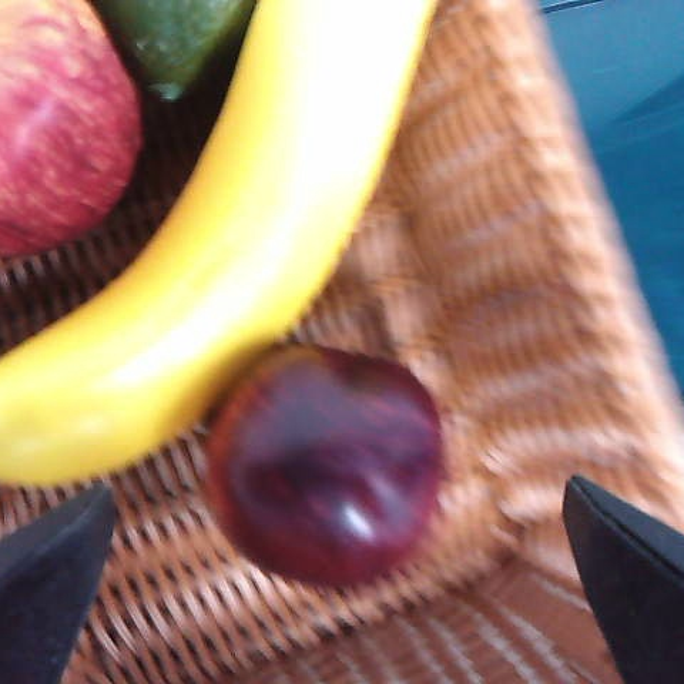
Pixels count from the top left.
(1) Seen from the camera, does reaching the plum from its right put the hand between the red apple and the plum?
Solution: no
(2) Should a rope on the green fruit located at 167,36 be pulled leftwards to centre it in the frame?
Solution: no
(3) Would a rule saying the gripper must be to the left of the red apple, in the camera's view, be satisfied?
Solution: no
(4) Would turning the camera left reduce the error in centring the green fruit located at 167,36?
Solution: yes
